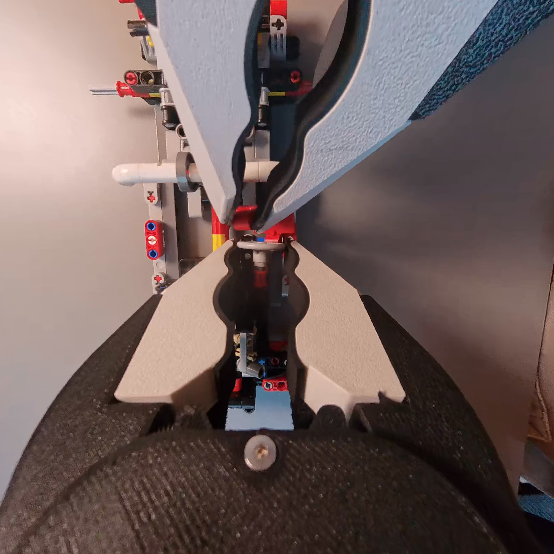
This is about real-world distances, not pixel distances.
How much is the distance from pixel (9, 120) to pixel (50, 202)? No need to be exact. 5 cm
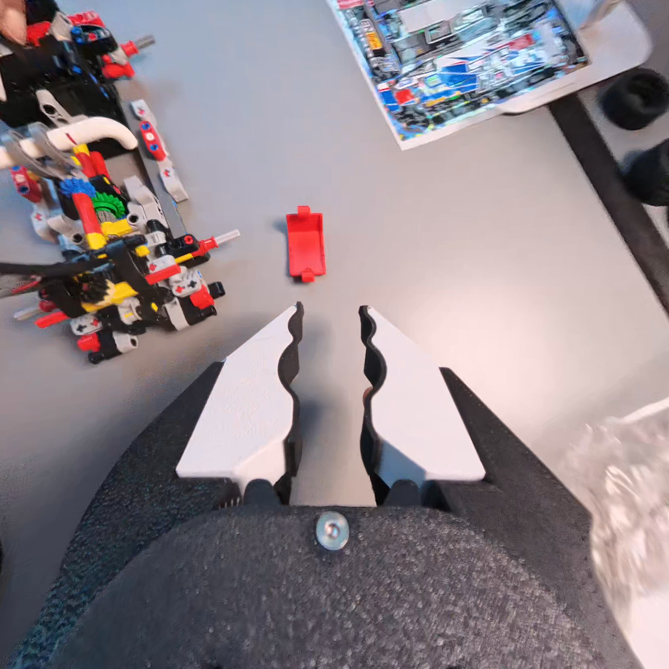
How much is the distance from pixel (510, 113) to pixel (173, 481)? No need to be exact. 31 cm
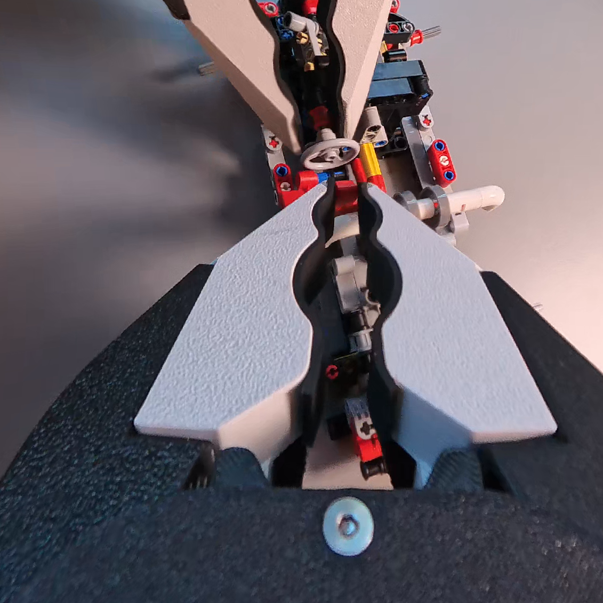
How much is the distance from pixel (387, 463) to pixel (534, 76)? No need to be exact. 23 cm
